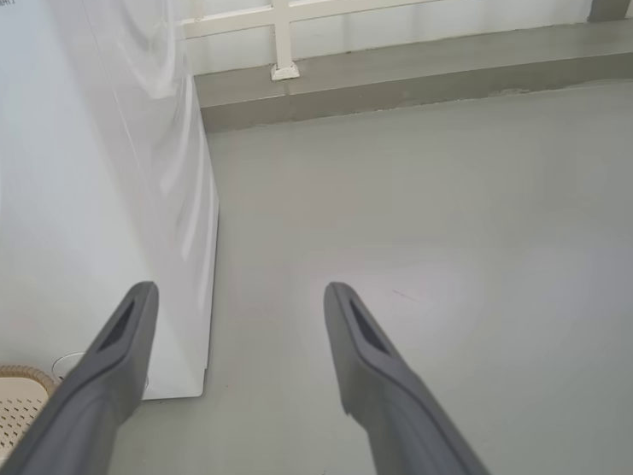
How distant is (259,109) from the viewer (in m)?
1.108

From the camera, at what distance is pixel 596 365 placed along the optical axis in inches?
22.78

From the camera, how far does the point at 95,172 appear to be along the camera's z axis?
28.4cm

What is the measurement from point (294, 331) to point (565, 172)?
627 millimetres

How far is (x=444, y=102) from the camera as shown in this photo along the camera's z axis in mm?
1166

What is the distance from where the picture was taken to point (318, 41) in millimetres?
1271

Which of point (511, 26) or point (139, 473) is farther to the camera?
point (511, 26)

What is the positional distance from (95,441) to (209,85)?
1.232 m

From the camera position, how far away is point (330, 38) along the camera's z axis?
1.272m

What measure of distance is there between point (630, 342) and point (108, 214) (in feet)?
2.128

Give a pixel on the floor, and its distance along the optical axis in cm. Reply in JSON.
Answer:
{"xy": [493, 219], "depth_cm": 80.4}

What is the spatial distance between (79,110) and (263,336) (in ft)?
1.402

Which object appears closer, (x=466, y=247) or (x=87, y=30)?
(x=87, y=30)

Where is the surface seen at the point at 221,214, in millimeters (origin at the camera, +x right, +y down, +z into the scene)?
(-195, -49, 839)

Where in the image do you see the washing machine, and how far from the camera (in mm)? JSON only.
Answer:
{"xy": [65, 175], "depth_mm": 282}

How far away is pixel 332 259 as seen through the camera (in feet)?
2.407

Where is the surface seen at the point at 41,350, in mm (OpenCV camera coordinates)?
(-299, 123, 402)

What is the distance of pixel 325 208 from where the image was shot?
2.768 feet

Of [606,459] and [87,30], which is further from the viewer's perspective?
[606,459]
